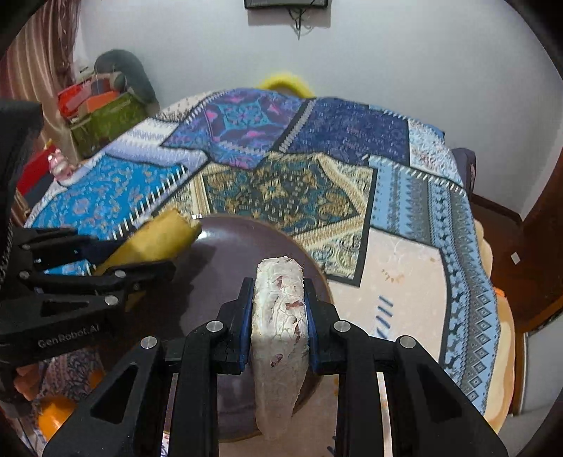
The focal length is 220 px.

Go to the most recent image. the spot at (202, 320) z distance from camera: 152 millimetres
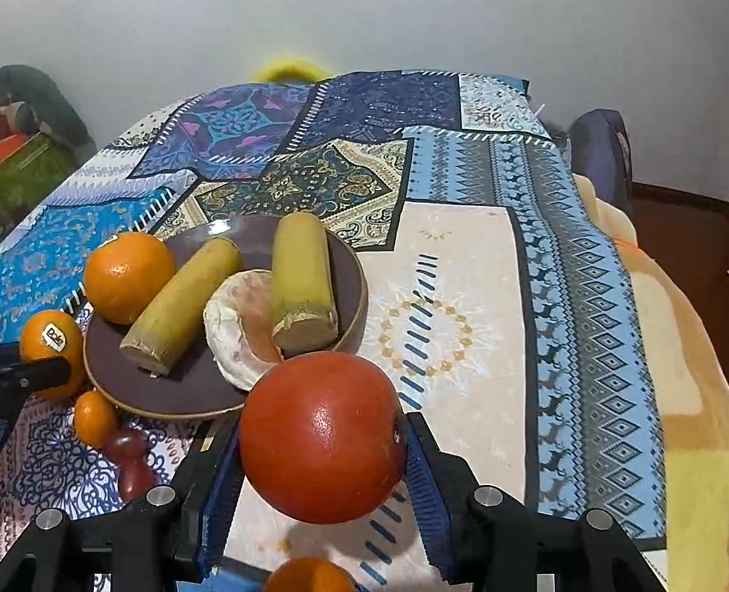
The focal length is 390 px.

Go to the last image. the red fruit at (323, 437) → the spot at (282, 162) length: 390 millimetres
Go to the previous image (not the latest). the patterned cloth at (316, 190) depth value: 255 millimetres
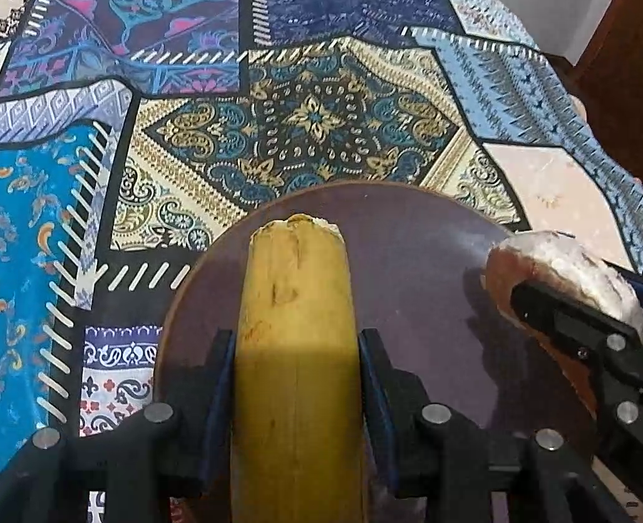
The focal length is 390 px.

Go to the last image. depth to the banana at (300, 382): 92 millimetres
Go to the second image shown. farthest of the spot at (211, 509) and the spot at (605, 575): The spot at (211, 509)
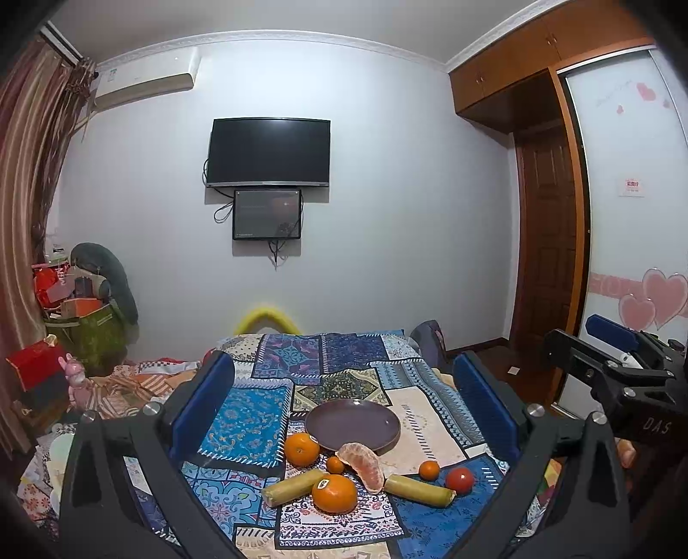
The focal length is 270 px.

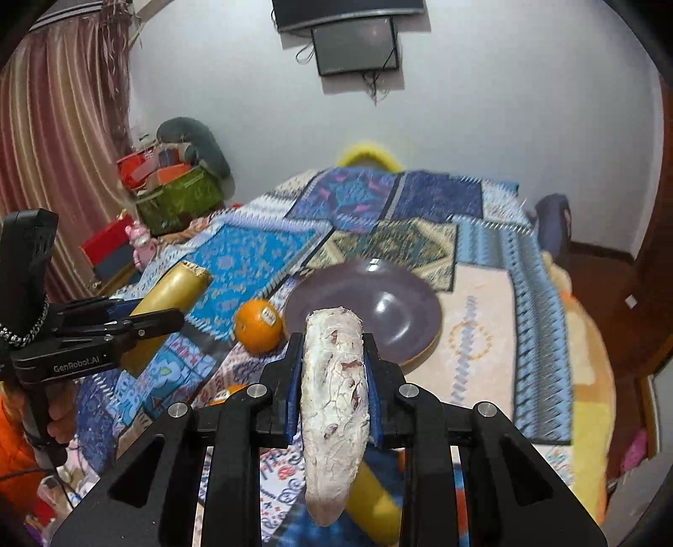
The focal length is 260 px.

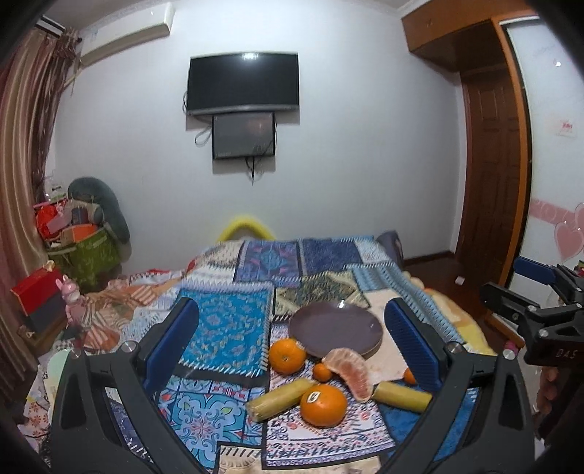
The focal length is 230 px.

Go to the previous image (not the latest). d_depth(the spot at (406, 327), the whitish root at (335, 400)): 209 millimetres
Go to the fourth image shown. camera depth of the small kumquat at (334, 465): 363 millimetres
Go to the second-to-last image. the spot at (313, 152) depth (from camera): 1332 millimetres
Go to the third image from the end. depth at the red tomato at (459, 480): 297 millimetres
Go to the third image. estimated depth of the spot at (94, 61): 202 millimetres
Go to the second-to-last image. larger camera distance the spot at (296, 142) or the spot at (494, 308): The spot at (296, 142)
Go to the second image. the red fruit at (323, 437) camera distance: 86 millimetres
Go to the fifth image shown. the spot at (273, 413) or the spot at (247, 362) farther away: The spot at (247, 362)
